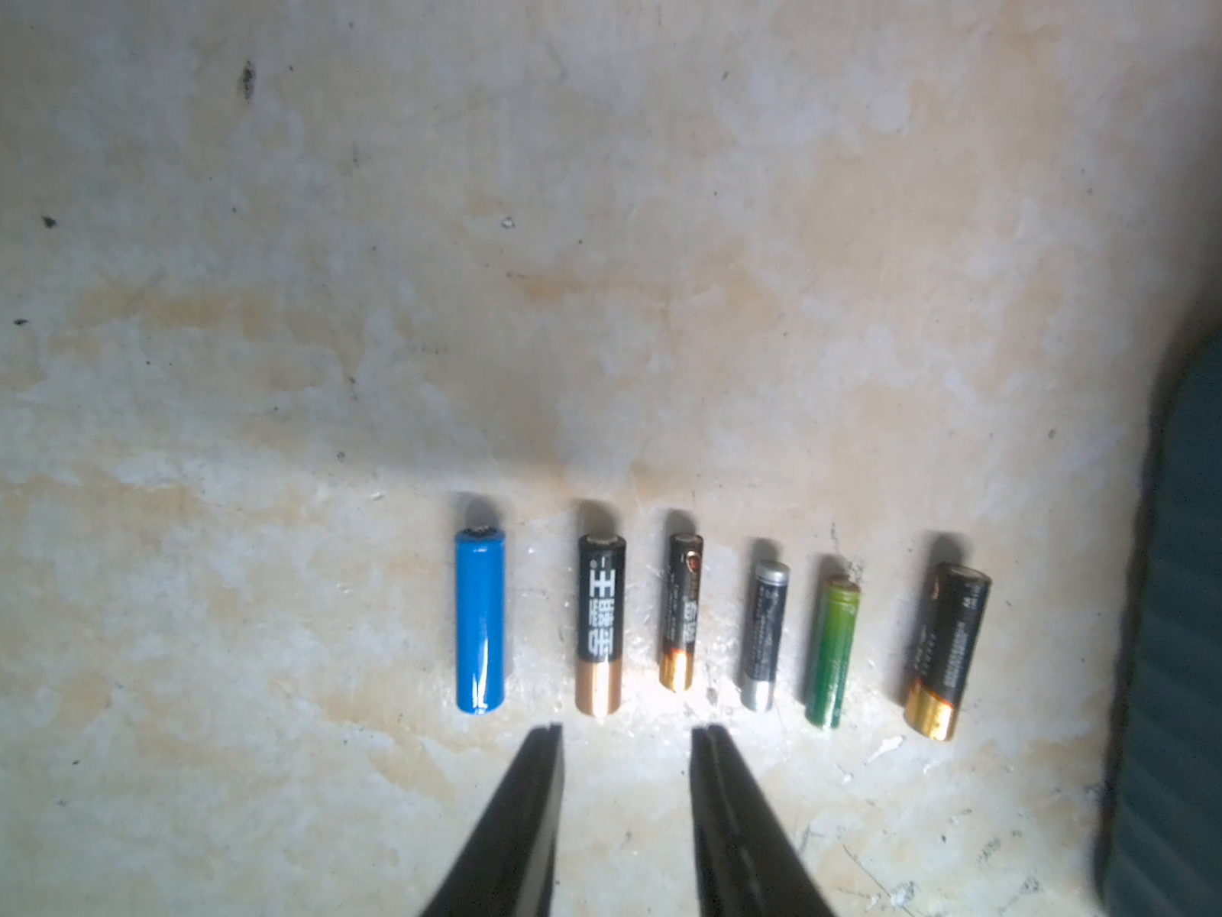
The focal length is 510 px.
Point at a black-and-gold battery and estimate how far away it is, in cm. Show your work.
Pixel: (599, 552)
Opposite edges: (597, 716), (602, 537)
Apparent span = sqrt((602 - 597)^2 + (716 - 537)^2) = 179 px
Real span ≈ 5.0 cm
Distance = focal length * real span / apparent span = 510 * 5.0 / 179 = 14.2 cm
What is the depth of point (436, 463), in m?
0.148
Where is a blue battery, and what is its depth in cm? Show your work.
Pixel: (477, 542)
Opposite edges: (480, 526), (480, 714)
Apparent span = 714 - 526 = 188 px
Real span ≈ 5.1 cm
Distance = focal length * real span / apparent span = 510 * 5.1 / 188 = 13.8 cm
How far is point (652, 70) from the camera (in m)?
0.135
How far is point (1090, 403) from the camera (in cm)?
15.4
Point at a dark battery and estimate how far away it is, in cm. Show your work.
Pixel: (686, 545)
Opposite edges: (673, 690), (686, 534)
Apparent span = sqrt((686 - 673)^2 + (690 - 534)^2) = 157 px
Real span ≈ 4.5 cm
Distance = focal length * real span / apparent span = 510 * 4.5 / 157 = 14.6 cm
